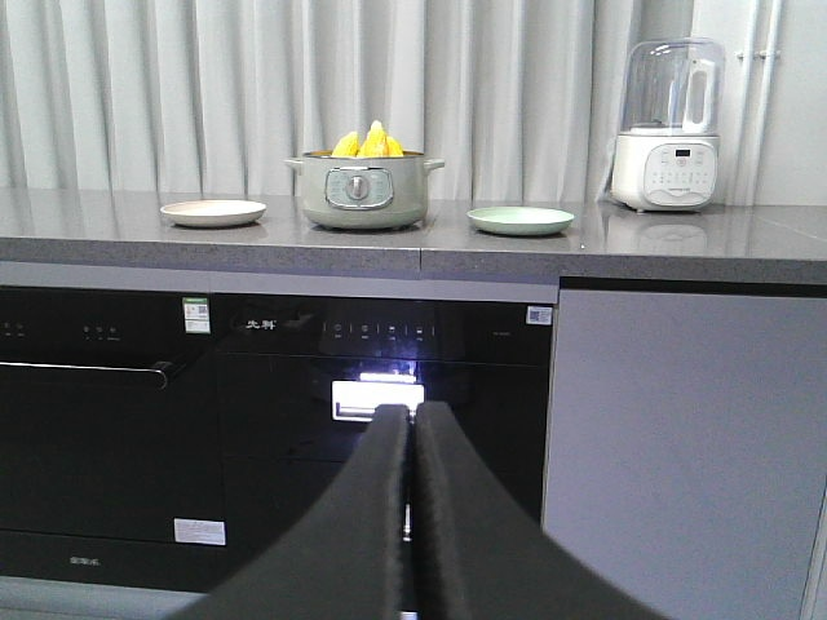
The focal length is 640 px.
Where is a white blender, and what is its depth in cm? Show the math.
Location: (664, 129)
Edge pixels: (660, 211), (671, 41)
Span in the image = √((671 - 660)² + (211 - 41)²) = 170 px
Physical span ≈ 35.9 cm
Distance from the camera = focal length · physical span / span in the image = 640 · 35.9 / 170 = 135.2 cm
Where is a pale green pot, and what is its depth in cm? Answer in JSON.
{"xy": [359, 190], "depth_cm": 117.4}
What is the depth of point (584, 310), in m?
1.026
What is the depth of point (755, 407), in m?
1.044
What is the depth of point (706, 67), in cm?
135.0
